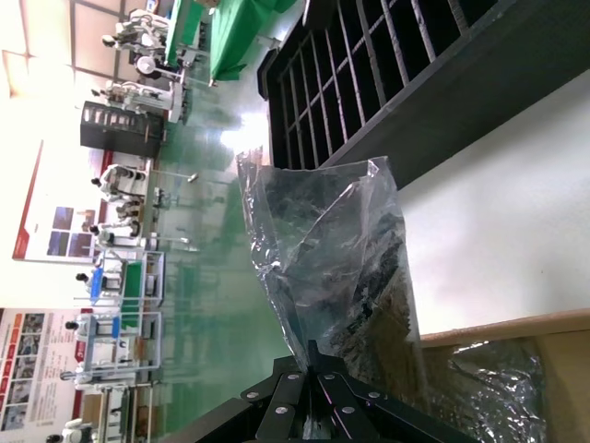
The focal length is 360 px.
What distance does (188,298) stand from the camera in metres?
4.86

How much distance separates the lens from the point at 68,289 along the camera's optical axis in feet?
20.94

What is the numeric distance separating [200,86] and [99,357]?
15.270ft

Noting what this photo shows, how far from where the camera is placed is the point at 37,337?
19.640ft

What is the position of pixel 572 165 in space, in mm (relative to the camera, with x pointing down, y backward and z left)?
(-55, -362, -283)

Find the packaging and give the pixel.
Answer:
(323, 240)

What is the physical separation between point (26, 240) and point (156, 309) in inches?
105.06

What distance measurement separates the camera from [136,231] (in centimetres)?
469.4

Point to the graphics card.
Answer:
(374, 286)

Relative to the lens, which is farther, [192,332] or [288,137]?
[192,332]

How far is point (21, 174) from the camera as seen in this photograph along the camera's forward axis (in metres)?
6.61

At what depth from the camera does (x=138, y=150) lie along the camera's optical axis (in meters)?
7.20

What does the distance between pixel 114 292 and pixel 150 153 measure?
2.87 metres

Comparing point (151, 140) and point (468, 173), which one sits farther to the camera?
point (151, 140)

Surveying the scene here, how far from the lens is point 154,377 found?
593.3 centimetres

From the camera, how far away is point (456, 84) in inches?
14.48

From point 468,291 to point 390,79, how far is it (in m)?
0.28

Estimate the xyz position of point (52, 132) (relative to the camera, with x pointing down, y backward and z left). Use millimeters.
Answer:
(-1700, -6978, 4689)

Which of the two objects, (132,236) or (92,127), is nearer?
(132,236)
